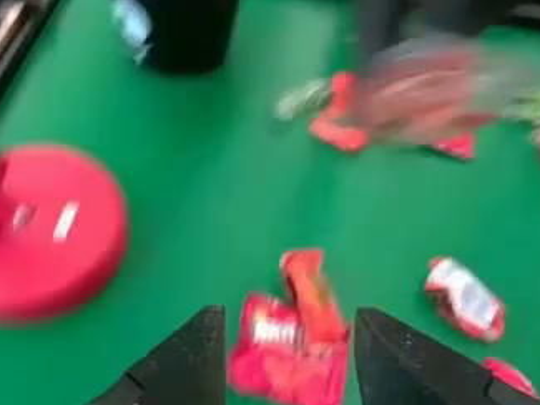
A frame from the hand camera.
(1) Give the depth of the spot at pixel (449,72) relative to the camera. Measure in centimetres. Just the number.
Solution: 13.5
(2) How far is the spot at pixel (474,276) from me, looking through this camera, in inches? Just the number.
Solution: 17.4
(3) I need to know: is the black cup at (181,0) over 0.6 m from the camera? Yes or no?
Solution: no
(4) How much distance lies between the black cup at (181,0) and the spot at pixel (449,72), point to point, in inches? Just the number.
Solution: 14.8
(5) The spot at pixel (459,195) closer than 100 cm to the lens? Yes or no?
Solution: yes
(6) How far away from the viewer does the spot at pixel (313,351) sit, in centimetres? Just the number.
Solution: 37.2
